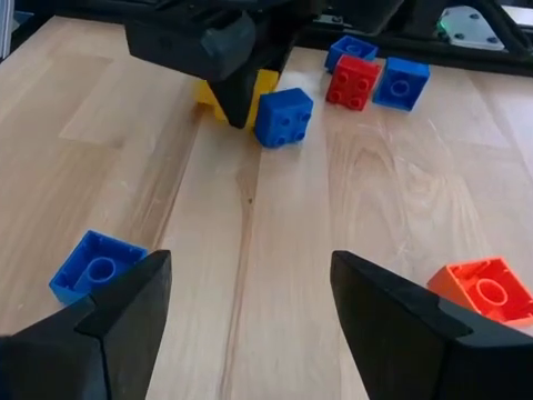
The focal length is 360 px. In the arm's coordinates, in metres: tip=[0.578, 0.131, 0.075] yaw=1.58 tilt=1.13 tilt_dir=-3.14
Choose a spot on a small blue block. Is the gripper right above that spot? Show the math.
Small blue block: pixel (97, 265)
Spot straight below the gripper: (240, 354)
Offset right in the image ≈ -0.066 m
Offset up in the image ≈ 0.031 m
Image right, in the arm's axes = (cos(yaw), sin(yaw)) = (cos(1.58), sin(1.58)) = (-0.009, 1.000)
Image up, in the arm's axes = (-sin(yaw), cos(yaw)) = (-1.000, -0.009)
Move = offset right × image right + offset up × image up = -0.066 × (-0.009, 1.000) + 0.031 × (-1.000, -0.009) = (-0.030, -0.066) m
New position = tip + move = (0.578, 0.131) + (-0.030, -0.066) = (0.548, 0.065) m
Distance to move = √((-0.030)² + (-0.066)²) = 0.072 m
Lined up (within 0.02 m)? 0.072 ≥ 0.02, so no
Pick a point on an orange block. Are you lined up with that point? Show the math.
Orange block: pixel (488, 291)
Spot straight below the gripper: (240, 354)
Offset right in the image ≈ 0.117 m
Offset up in the image ≈ 0.024 m
Image right, in the arm's axes = (cos(yaw), sin(yaw)) = (cos(1.58), sin(1.58)) = (-0.009, 1.000)
Image up, in the arm's axes = (-sin(yaw), cos(yaw)) = (-1.000, -0.009)
Move = offset right × image right + offset up × image up = 0.117 × (-0.009, 1.000) + 0.024 × (-1.000, -0.009) = (-0.025, 0.117) m
New position = tip + move = (0.578, 0.131) + (-0.025, 0.117) = (0.553, 0.248) m
Distance to move = √((-0.025)² + 0.117²) = 0.120 m
Lined up (within 0.02 m)? 0.120 ≥ 0.02, so no
